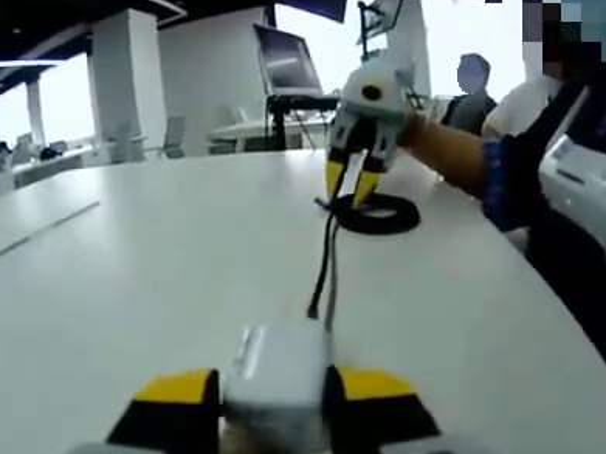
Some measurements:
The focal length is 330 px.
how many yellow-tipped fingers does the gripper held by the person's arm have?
two fingers
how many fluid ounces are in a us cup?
8 fluid ounces
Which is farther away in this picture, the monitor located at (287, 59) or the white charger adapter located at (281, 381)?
monitor
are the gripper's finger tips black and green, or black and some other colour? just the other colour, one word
yellow
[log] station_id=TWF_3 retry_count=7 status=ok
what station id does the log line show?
it's TWF_3
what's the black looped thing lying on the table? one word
cable
